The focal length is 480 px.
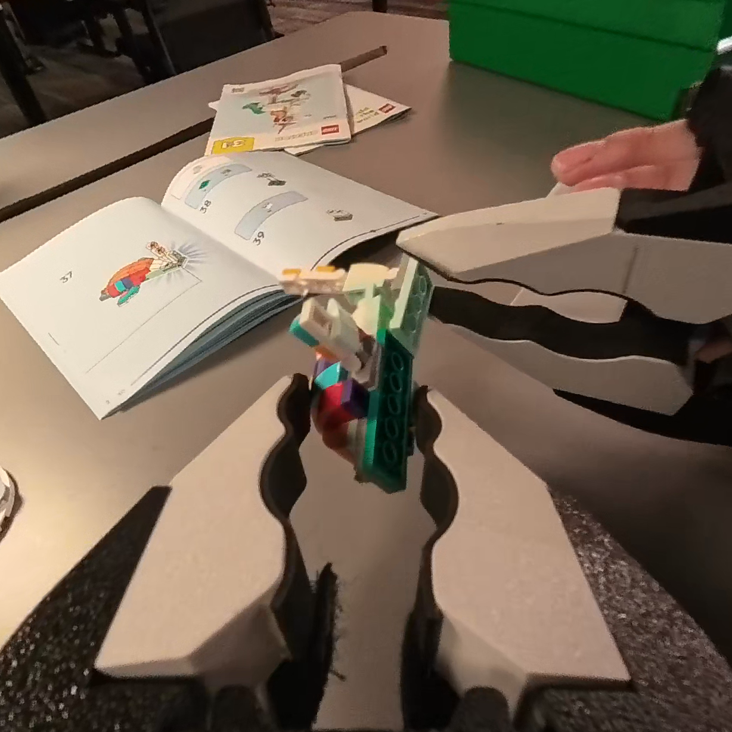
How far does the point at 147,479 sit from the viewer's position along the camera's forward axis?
0.201 meters

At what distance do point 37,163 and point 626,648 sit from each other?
22.07 inches

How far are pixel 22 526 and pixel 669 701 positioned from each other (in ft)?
0.738

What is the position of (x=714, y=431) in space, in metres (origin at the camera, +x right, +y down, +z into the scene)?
(0.116, 0.024, 0.161)

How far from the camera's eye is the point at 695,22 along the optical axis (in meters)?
0.386

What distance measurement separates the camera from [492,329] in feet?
0.553

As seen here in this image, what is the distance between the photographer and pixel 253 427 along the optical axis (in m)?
0.110

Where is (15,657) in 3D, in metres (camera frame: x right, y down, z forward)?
(-0.047, 0.039, 0.057)

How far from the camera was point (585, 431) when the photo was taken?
209mm

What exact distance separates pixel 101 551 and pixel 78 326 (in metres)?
0.237

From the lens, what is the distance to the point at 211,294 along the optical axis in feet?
0.878

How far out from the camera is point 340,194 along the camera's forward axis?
365 millimetres

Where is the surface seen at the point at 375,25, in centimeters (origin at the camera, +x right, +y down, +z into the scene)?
(1.0, -43.7, 71.8)

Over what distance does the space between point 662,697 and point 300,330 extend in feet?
0.339

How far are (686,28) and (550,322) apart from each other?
356mm

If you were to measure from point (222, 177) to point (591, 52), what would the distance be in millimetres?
332

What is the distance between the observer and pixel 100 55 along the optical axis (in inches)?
150.83

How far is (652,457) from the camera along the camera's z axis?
0.197 m
